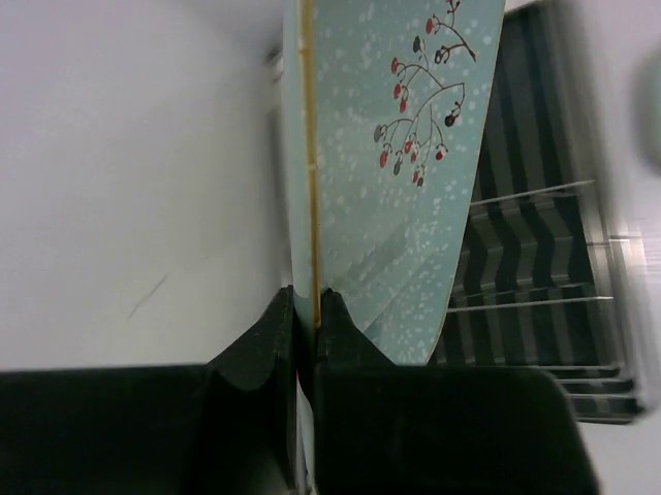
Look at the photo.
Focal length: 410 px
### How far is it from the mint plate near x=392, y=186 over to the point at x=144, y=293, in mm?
429mm

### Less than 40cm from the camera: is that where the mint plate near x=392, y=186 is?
yes

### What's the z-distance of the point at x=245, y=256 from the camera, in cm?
65.5cm

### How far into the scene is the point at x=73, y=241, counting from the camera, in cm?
43.3cm

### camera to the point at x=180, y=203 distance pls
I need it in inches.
22.0in

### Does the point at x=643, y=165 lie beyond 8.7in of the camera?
yes

